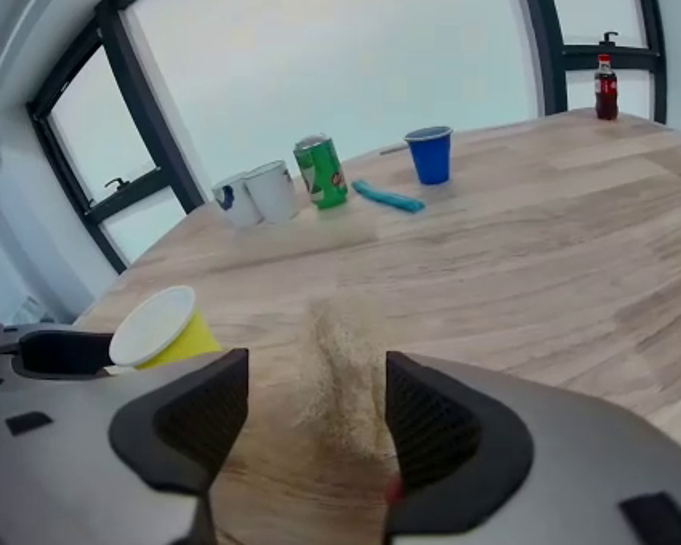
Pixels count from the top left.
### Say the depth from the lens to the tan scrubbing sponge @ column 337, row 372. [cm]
Looks like 16.9 cm.

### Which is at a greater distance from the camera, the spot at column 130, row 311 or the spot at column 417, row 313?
The spot at column 130, row 311 lies farther out.

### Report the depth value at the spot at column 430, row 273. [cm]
Around 21.9 cm.

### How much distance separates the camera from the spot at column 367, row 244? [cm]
Depth: 28.2 cm.

